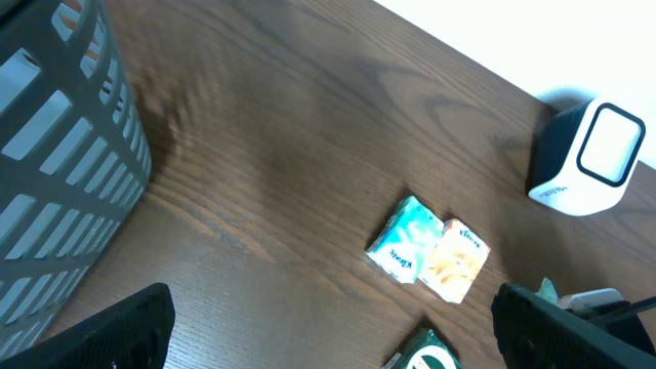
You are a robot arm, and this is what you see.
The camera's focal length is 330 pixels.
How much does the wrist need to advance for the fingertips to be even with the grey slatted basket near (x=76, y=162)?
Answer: The grey slatted basket near (x=76, y=162): 8.2 centimeters.
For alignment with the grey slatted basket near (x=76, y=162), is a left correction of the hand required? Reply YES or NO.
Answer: YES
